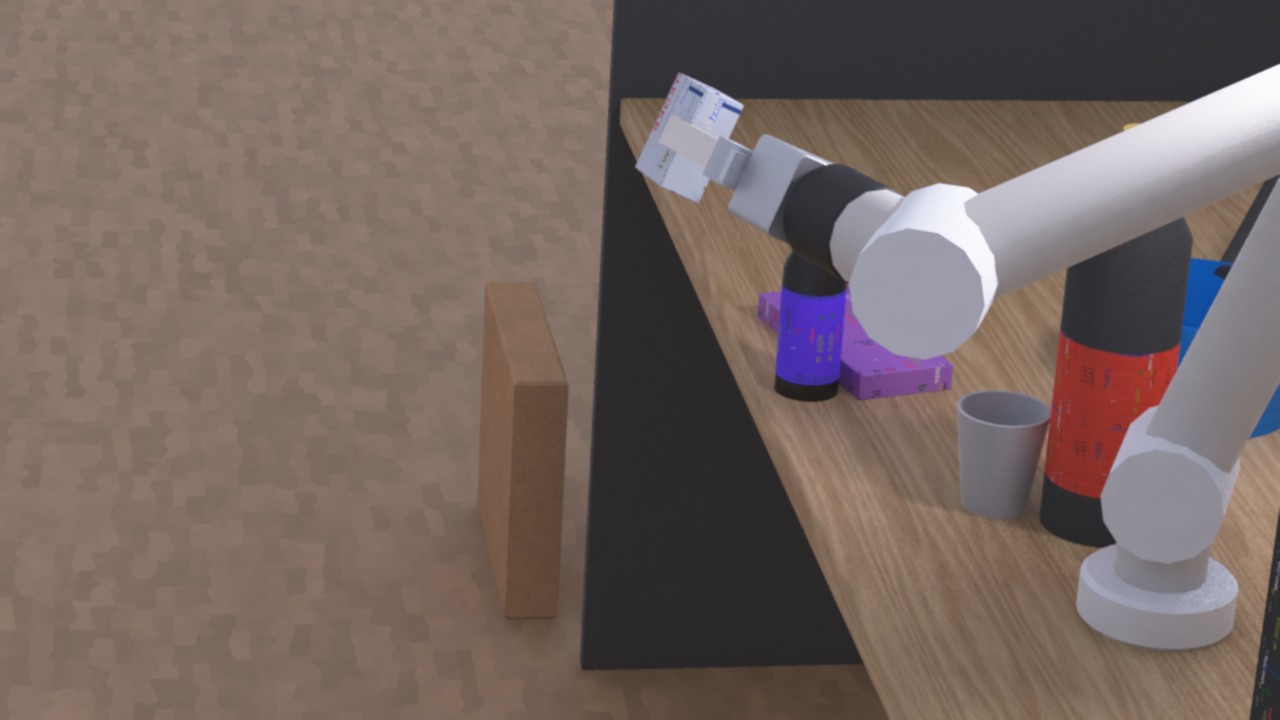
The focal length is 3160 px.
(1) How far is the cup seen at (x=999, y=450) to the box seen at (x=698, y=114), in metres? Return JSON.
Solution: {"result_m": 0.37}
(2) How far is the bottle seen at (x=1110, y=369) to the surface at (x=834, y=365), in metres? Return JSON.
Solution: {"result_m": 0.33}
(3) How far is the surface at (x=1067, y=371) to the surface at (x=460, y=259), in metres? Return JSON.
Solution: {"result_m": 2.52}
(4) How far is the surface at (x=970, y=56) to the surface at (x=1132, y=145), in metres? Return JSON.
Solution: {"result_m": 1.38}
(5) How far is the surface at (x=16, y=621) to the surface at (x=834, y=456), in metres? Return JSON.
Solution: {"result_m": 1.43}
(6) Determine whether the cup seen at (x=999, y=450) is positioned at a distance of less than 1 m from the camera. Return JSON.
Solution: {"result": false}
